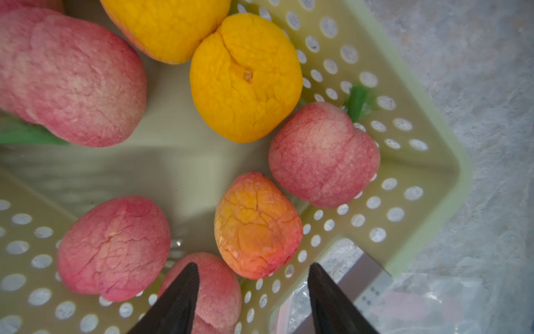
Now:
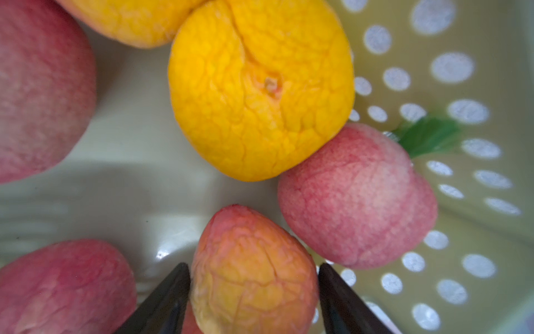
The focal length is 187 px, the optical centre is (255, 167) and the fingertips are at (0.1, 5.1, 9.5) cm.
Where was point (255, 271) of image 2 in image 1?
[245, 199]
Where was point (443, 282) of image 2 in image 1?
[391, 210]
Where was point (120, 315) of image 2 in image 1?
[161, 243]
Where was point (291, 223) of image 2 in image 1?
[276, 174]
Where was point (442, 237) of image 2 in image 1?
[393, 181]
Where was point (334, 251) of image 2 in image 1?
[302, 185]
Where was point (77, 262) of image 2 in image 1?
[135, 203]
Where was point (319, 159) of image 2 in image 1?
[290, 125]
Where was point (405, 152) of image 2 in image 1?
[346, 114]
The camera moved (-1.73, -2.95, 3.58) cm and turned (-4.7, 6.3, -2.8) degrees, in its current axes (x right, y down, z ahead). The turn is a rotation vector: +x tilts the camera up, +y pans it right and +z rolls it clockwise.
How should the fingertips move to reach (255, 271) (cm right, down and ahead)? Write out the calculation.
In image 1: (245, 199)
Lens distortion: small
Corrected for the turn = (245, 199) rotated by (4.7, -6.3, 2.8) degrees = (223, 183)
Parallax in y = 183 - 271 = -88 px
Pixels from centre = 183 - 167 = 16 px
Depth = (focal length × move down - pixels from centre × move ahead) / parallax = (187 × (-2.95) - 16 × 3.58) / (-88) = (-551.65 - 57.28) / (-88) = -608.93 / (-88) = 6.9 cm
Right of the camera ≈ 0.0 cm
Down from the camera ≈ 3.6 cm
Offset = (right, down, depth) - fingertips = (0.0, 3.6, 6.9) - (0.1, 5.1, 9.5) = (-0.1, -1.5, -2.6) cm
Between the fingers? no
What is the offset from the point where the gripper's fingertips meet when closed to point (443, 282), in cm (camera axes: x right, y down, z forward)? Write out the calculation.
In image 1: (391, 210)
Lens distortion: small
Corrected for the turn = (391, 210) rotated by (4.7, -6.3, 2.8) degrees = (358, 197)
Parallax in x = 358 - 443 = -85 px
Pixels from centre = 358 - 255 = 103 px
Depth = (focal length × move right - pixels from centre × move ahead) / parallax = (187 × (-1.73) - 103 × 3.58) / (-85) = (-323.51 - 368.74) / (-85) = -692.25 / (-85) = 8.1 cm
Right of the camera ≈ 8.1 cm
Down from the camera ≈ 4.7 cm
Offset = (right, down, depth) - fingertips = (8.1, 4.7, 8.1) - (0.1, 5.1, 9.5) = (8.0, -0.4, -1.4) cm
Between the fingers? no
